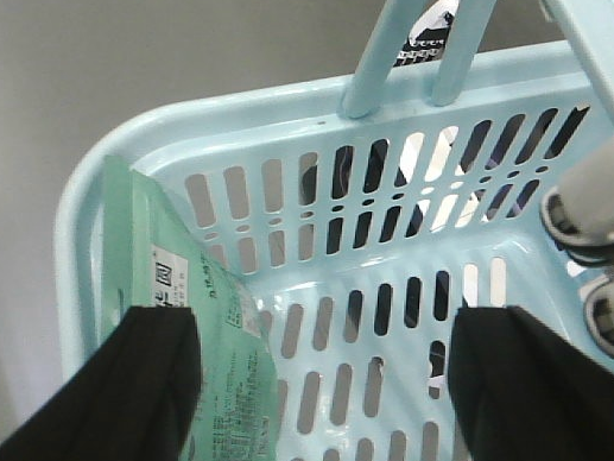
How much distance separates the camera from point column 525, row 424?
About 8.2 cm from the camera.
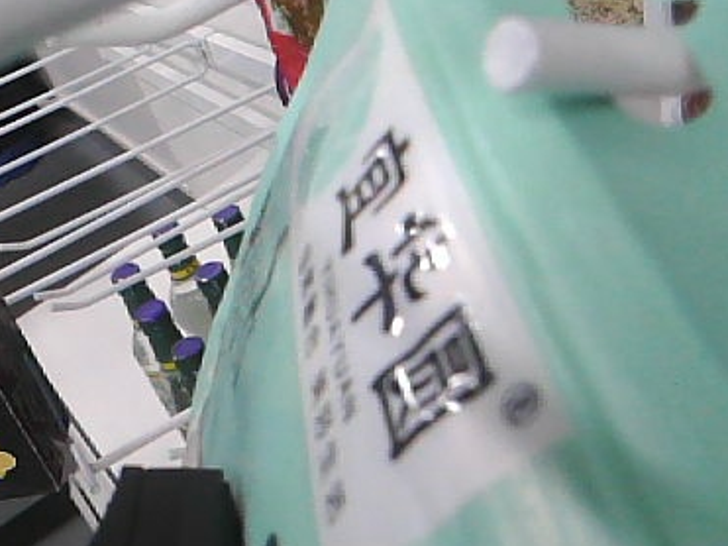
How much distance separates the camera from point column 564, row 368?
About 8.4 cm from the camera.
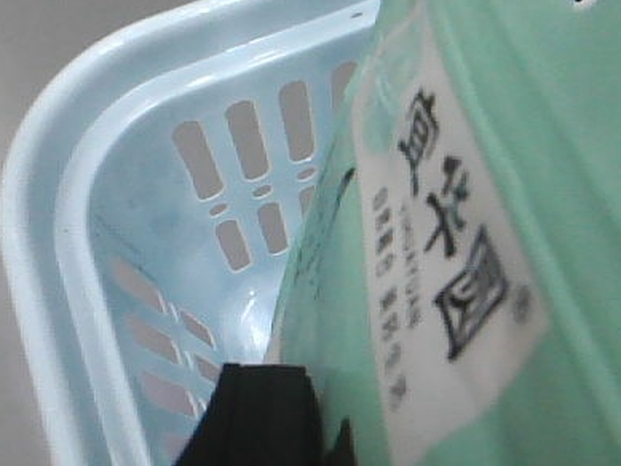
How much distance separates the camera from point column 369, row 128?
About 12.6 cm from the camera.
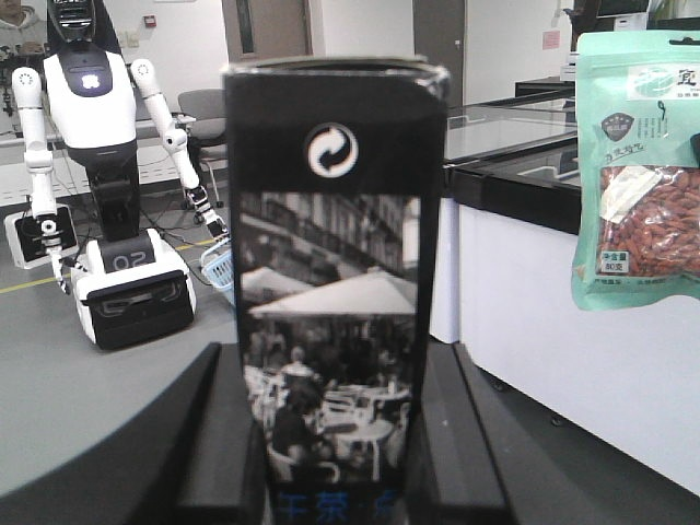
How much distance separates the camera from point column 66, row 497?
About 6.4 cm from the camera.
